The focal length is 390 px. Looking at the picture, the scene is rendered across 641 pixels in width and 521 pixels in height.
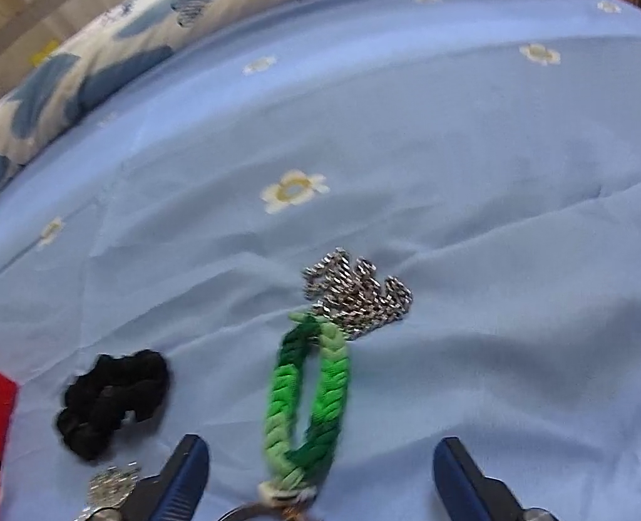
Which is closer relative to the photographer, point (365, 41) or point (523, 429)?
point (523, 429)

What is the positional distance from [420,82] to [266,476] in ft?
1.032

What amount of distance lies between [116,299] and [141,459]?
0.120 metres

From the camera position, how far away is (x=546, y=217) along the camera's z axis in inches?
7.16

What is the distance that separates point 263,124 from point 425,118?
13.6cm

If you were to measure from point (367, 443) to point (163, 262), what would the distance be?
7.13 inches

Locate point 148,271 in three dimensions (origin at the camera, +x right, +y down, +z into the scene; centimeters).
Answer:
(-11.8, 0.4, 24.7)

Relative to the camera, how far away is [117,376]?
0.594ft

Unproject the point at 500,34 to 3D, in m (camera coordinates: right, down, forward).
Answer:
(0.198, -0.269, 0.350)

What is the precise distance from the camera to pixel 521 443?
0.392 ft

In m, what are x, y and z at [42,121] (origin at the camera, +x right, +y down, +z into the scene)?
(-0.585, -0.337, 0.639)

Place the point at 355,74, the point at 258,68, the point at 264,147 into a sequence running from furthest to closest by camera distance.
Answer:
the point at 258,68
the point at 355,74
the point at 264,147

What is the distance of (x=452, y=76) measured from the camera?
300mm

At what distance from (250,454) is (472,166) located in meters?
0.203

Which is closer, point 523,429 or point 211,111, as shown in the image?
point 523,429

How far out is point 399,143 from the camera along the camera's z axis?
0.835 ft

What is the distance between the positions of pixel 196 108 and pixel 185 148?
3.33 inches

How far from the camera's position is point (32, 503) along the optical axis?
0.157 metres

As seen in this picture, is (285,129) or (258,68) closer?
(285,129)

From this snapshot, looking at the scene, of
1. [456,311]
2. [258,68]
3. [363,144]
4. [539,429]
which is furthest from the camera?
[258,68]

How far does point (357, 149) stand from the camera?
0.262 m

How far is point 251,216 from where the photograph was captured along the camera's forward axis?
247mm

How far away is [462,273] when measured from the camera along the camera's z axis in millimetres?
173
